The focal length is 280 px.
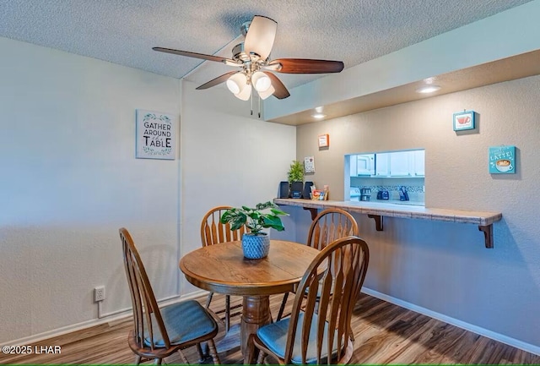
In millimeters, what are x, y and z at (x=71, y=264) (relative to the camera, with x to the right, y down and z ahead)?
(-1595, 657, 2287)

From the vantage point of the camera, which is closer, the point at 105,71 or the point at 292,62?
the point at 292,62

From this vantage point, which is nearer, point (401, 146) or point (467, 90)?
point (467, 90)

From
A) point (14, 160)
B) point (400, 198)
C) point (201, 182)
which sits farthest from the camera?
point (400, 198)

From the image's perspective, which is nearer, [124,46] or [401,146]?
[124,46]

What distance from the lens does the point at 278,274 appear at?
1.51 meters

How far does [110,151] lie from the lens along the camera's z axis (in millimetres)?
2473

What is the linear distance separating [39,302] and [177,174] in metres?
1.46

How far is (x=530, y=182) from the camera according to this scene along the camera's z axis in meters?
2.01

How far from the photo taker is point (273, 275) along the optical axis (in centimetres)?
150

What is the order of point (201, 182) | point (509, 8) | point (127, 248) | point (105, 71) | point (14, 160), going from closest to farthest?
point (127, 248) → point (509, 8) → point (14, 160) → point (105, 71) → point (201, 182)

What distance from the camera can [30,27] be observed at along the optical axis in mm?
1898

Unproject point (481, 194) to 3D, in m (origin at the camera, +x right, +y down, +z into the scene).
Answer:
(1.66, 0.09, 2.23)

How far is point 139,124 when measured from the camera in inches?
102

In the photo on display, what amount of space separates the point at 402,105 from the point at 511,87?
814 millimetres

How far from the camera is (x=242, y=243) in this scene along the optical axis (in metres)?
1.83

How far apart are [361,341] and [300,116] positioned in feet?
7.46

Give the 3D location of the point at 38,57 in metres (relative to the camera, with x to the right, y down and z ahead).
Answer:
(-1.75, -0.95, 2.15)

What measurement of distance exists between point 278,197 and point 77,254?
2.21 metres

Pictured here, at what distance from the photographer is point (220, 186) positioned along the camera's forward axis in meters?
3.14

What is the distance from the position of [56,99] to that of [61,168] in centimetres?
54

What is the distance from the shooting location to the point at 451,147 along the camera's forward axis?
94.2 inches

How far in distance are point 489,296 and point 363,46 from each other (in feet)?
7.03
